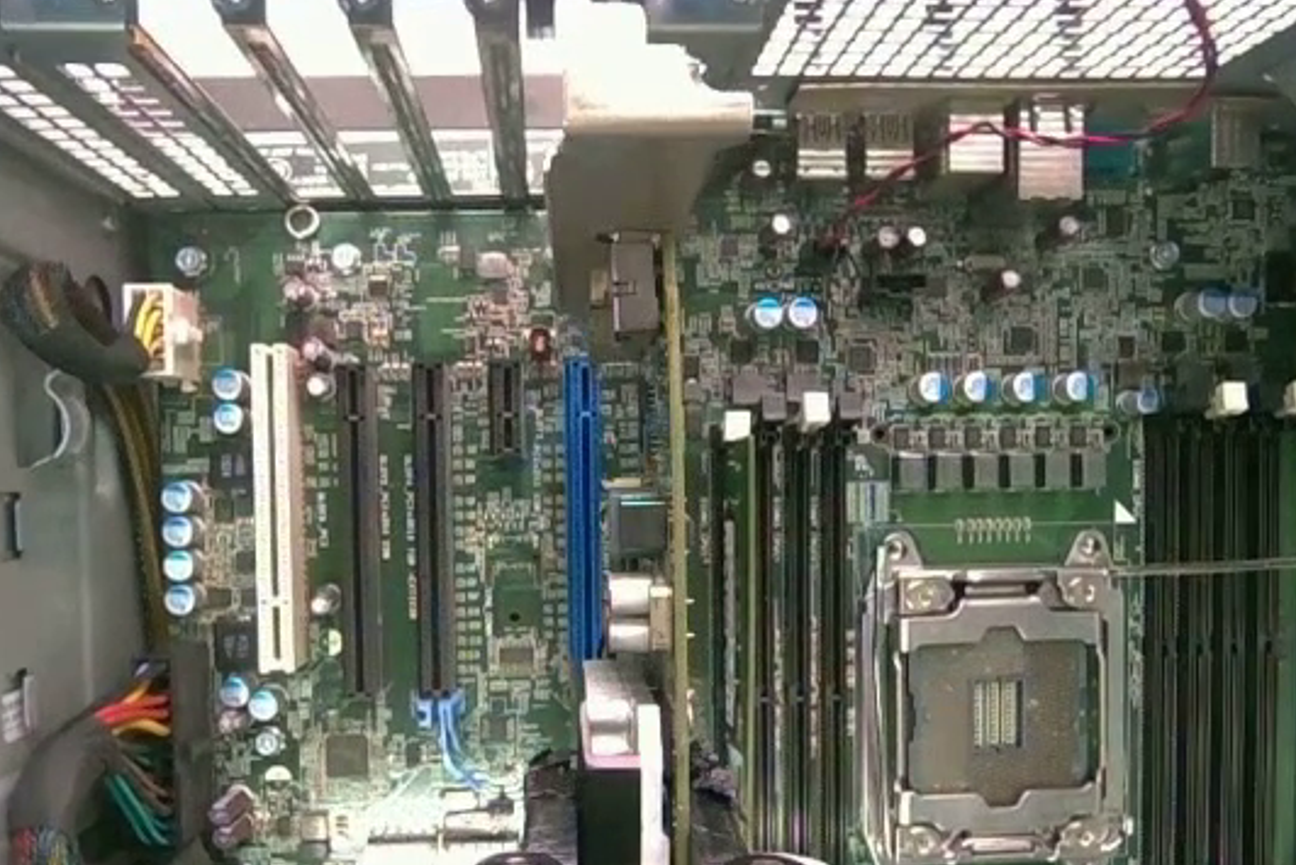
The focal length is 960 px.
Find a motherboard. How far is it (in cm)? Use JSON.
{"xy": [990, 417], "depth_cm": 26.8}
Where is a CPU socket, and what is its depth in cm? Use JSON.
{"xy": [990, 668], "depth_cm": 26.9}
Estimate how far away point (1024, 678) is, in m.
0.270
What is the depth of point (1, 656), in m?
0.199
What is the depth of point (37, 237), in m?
0.214
